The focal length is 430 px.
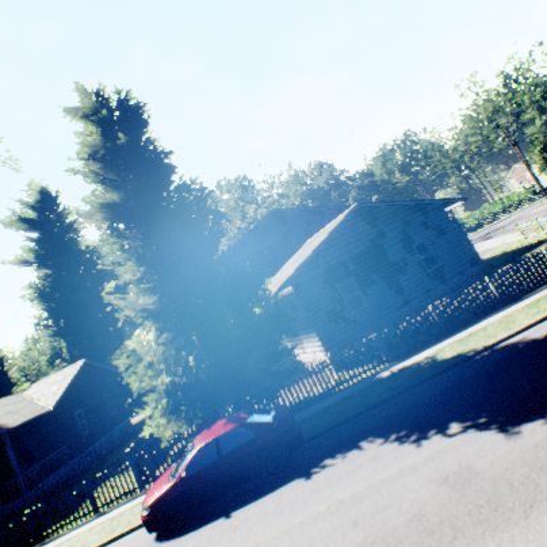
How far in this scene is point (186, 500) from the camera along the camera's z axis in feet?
40.8

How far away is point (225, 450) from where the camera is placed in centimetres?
1268

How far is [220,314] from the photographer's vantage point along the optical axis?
16.2 metres

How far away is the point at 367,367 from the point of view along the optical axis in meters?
17.6

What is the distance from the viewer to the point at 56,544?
16197 mm

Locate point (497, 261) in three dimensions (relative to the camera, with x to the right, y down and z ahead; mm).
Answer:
(14330, -957, 28960)

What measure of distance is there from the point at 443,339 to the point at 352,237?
7173 millimetres

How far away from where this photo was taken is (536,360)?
11428mm

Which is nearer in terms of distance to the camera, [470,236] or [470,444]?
[470,444]

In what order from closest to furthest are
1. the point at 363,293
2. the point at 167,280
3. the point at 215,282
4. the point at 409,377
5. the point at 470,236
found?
the point at 409,377 → the point at 167,280 → the point at 215,282 → the point at 363,293 → the point at 470,236

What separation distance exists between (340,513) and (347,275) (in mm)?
13722

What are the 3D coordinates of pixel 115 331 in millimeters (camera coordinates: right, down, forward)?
(-14976, 5192, 41298)

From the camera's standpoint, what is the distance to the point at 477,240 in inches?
2002

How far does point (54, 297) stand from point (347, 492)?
36.2m

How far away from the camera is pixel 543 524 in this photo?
645 centimetres

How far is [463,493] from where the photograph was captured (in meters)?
7.88

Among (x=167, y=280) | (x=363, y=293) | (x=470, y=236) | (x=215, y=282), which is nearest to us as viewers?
(x=167, y=280)

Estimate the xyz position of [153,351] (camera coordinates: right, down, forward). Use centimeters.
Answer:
(-443, 274, 1623)

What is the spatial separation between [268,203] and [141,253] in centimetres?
4639

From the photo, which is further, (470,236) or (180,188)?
(470,236)

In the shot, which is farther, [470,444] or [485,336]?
[485,336]

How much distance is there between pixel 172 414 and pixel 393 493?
980 centimetres

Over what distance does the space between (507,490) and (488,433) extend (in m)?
1.96
